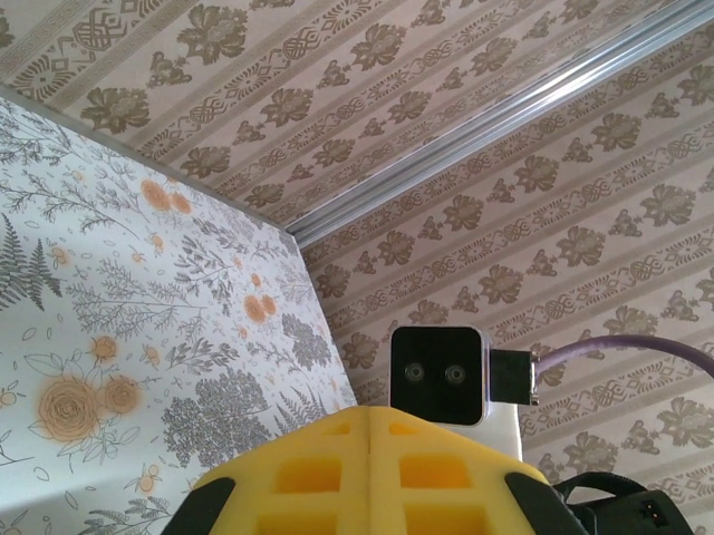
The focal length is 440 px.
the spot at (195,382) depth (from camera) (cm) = 40.8
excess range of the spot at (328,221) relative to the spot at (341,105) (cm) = 23.2
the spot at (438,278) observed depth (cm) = 75.4
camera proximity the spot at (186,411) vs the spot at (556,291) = spot at (186,411)
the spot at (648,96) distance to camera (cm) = 68.2
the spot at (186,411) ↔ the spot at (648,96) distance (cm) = 79.0
